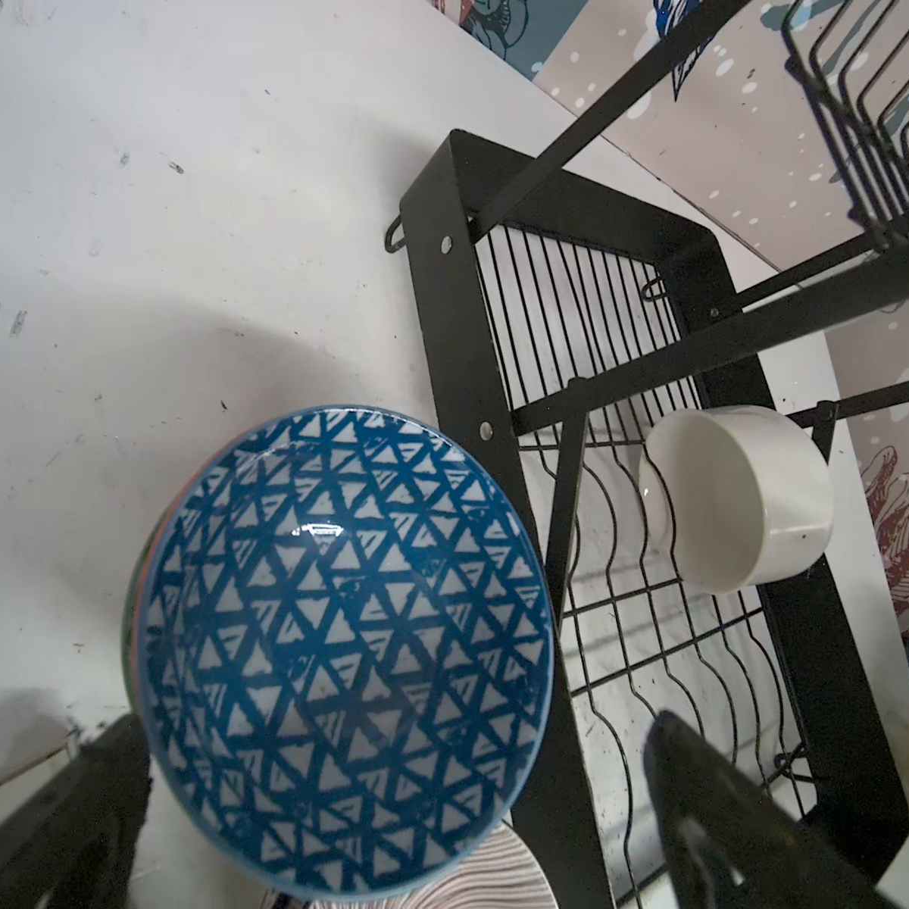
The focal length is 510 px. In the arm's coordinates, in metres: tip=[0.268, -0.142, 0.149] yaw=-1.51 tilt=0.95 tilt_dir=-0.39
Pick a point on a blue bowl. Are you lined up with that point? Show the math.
Blue bowl: at (339, 629)
Where the gripper would land if lowered straight down: (259, 704)
Gap right in the picture ≈ 0.028 m
Gap up in the picture ≈ 0.020 m
Picture right, in the arm's axes = (cos(yaw), sin(yaw)) = (cos(-1.51), sin(-1.51)) = (0.061, -0.998)
Picture up, in the arm's axes = (-sin(yaw), cos(yaw)) = (0.998, 0.061)
Move = gap right × picture right + gap up × picture up = 0.028 × (0.061, -0.998) + 0.020 × (0.998, 0.061) = (0.022, -0.027) m
Goal = tip + move = (0.268, -0.142) + (0.022, -0.027) = (0.290, -0.169) m
Distance to move = √(0.022² + (-0.027)²) = 0.035 m
Lined up (within 0.02 m)? 0.035 ≥ 0.02, so no
